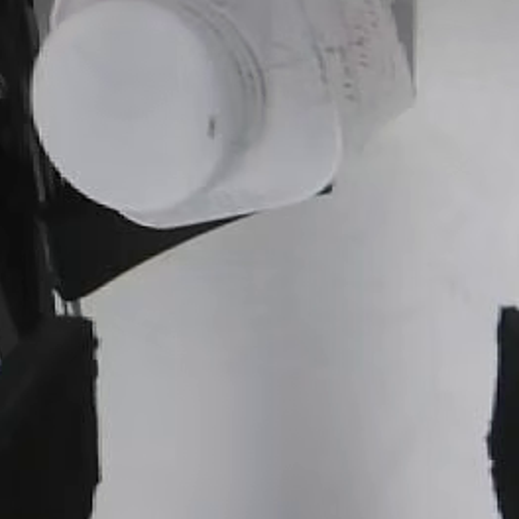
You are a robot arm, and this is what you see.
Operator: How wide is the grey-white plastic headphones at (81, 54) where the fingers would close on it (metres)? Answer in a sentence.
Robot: I can't tell, because I don't see any grey-white plastic headphones.
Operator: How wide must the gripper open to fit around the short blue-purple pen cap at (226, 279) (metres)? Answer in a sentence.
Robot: I can't tell, because I don't see any short blue-purple pen cap.
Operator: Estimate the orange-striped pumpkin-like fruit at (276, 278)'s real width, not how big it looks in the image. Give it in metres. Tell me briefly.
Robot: I can't spot any orange-striped pumpkin-like fruit.
Operator: Any cap in view? (yes/no)
Robot: Yes
